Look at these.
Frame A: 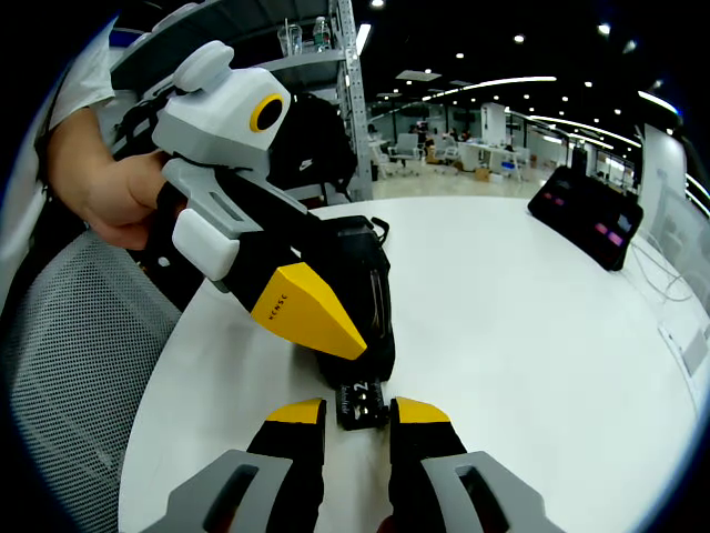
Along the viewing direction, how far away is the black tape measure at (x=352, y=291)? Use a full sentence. The estimated depth of the black tape measure at (x=352, y=291) from the camera is 12.7 cm.
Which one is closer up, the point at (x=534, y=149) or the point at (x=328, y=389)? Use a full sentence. Of the point at (x=534, y=149) and the point at (x=328, y=389), the lower depth value goes to the point at (x=328, y=389).
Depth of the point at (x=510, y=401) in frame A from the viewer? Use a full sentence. The z-distance from the camera to the point at (x=510, y=401) in frame A is 11.5 cm.
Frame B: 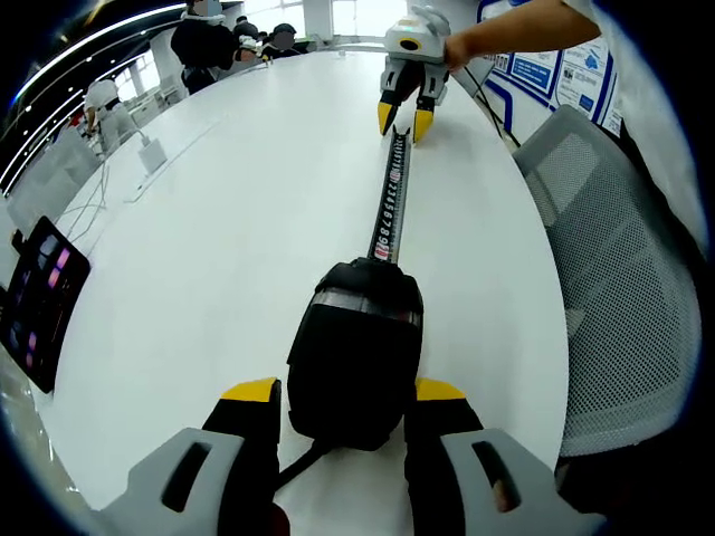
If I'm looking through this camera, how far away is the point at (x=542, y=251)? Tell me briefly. The depth of the point at (x=542, y=251) is 19.5 cm.
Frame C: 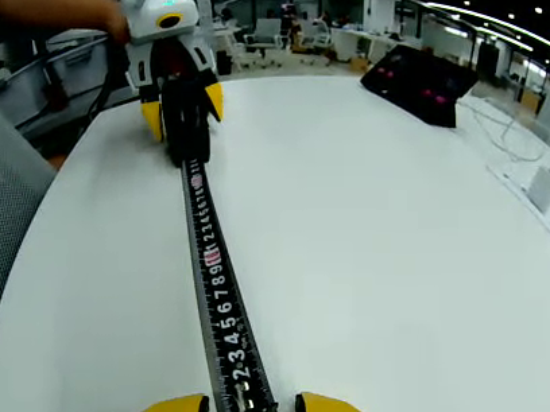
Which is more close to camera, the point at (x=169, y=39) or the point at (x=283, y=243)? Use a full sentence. Looking at the point at (x=169, y=39) and the point at (x=283, y=243), the camera sits closer to the point at (x=283, y=243).
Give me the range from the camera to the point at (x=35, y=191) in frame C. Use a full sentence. The point at (x=35, y=191) in frame C lies at roughly 28.2 cm from the camera.
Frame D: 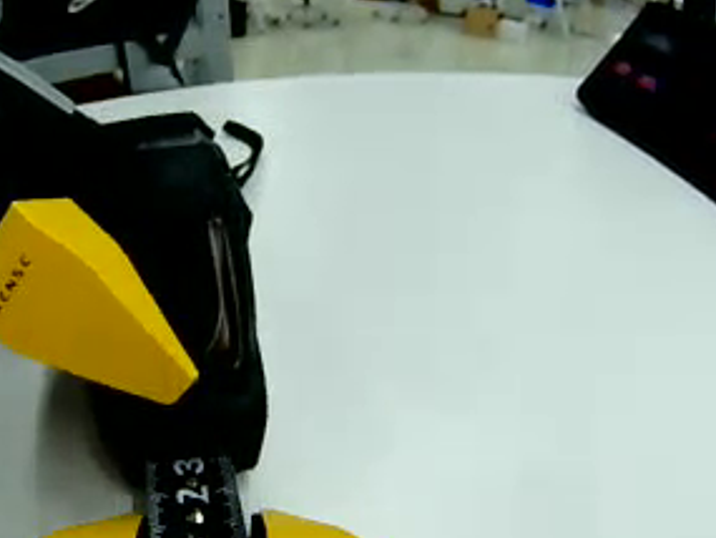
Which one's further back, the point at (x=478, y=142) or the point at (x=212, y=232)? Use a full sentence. Of the two, the point at (x=478, y=142) and the point at (x=212, y=232), the farther is the point at (x=478, y=142).
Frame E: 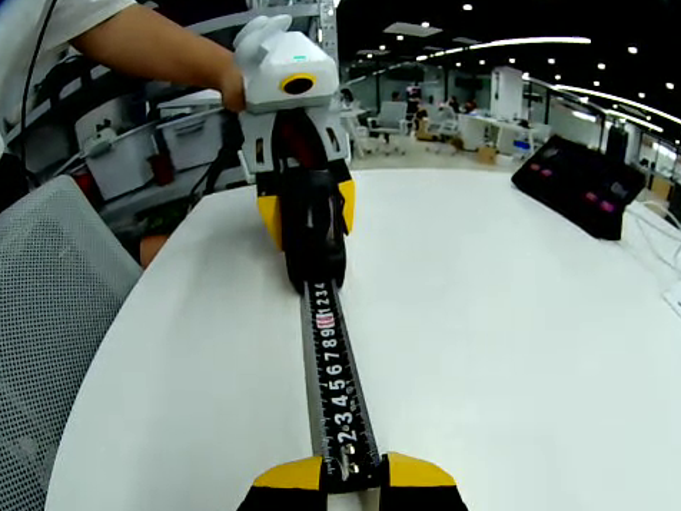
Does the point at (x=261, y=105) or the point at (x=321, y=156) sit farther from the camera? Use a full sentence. Comparing how far the point at (x=261, y=105) and the point at (x=321, y=156) are from the camera, the farther is the point at (x=321, y=156).
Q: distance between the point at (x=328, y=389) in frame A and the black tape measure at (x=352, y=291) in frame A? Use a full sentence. The direct distance between the point at (x=328, y=389) in frame A and the black tape measure at (x=352, y=291) in frame A works out to 7.2 cm.
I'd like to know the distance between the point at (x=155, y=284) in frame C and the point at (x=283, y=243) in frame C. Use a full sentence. Going straight from the point at (x=155, y=284) in frame C to the point at (x=283, y=243) in frame C covers 9.1 cm.
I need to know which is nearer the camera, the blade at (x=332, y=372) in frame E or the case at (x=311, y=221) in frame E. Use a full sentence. For the blade at (x=332, y=372) in frame E versus the case at (x=311, y=221) in frame E, closer to the camera is the blade.
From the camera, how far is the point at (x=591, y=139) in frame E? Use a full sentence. The point at (x=591, y=139) in frame E sits 383.1 cm from the camera.
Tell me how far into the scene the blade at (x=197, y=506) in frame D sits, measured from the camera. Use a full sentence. The blade at (x=197, y=506) in frame D is at a depth of 11.5 cm.
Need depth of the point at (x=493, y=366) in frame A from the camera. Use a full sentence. The depth of the point at (x=493, y=366) in frame A is 13.9 cm.
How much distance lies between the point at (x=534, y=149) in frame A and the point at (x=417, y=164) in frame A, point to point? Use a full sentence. The point at (x=534, y=149) in frame A and the point at (x=417, y=164) in frame A are 311.3 cm apart.
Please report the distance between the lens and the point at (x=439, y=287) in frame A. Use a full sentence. The point at (x=439, y=287) in frame A sits 22.1 cm from the camera.
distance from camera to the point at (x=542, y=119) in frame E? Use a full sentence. The photo places the point at (x=542, y=119) in frame E at a depth of 453.8 cm.
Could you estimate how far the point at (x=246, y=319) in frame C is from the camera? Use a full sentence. Seen from the camera, the point at (x=246, y=319) in frame C lies at a depth of 14.3 cm.
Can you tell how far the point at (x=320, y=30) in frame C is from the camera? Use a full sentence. The point at (x=320, y=30) in frame C sits 463.5 cm from the camera.
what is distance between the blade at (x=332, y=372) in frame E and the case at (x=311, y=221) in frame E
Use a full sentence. A string stretched from the blade at (x=332, y=372) in frame E to the case at (x=311, y=221) in frame E would measure 11.4 cm.
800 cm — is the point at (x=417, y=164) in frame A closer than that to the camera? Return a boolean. true
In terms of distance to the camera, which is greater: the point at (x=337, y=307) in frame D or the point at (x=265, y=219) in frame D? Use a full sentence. Comparing how far the point at (x=337, y=307) in frame D and the point at (x=265, y=219) in frame D are from the camera, the farther is the point at (x=265, y=219) in frame D.
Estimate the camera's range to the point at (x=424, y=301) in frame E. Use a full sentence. Looking through the camera, the point at (x=424, y=301) in frame E is about 21.5 cm away.
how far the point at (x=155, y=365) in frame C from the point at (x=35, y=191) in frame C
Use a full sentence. The point at (x=155, y=365) in frame C and the point at (x=35, y=191) in frame C are 31.8 cm apart.
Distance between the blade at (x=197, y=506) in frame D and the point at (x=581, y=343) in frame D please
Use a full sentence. The distance of the blade at (x=197, y=506) in frame D from the point at (x=581, y=343) in frame D is about 16.5 cm.
